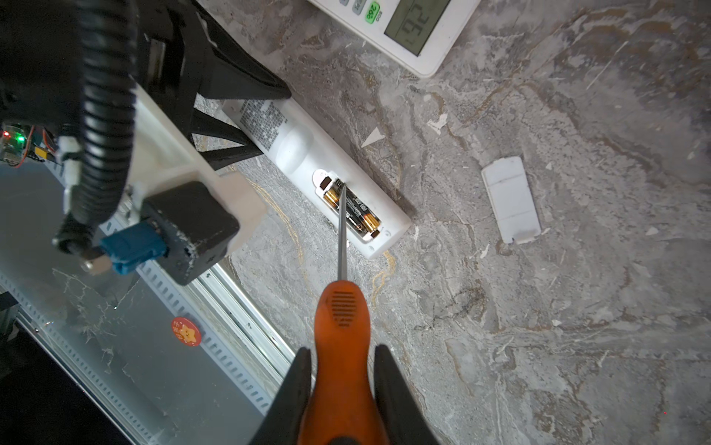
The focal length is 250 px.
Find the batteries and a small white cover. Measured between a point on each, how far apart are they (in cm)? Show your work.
Batteries: at (358, 212), depth ~ 20.1 cm
Small white cover: at (510, 201), depth ~ 18.1 cm
Difference across the image ~ 11.0 cm
Depth difference = 20.1 - 18.1 = 2.0 cm
Distance = sqrt(difference across the image**2 + depth difference**2) = sqrt(11.0**2 + 2.0**2) = 11.2 cm
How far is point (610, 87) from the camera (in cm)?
14.9
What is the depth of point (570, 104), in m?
0.16
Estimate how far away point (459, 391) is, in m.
0.25
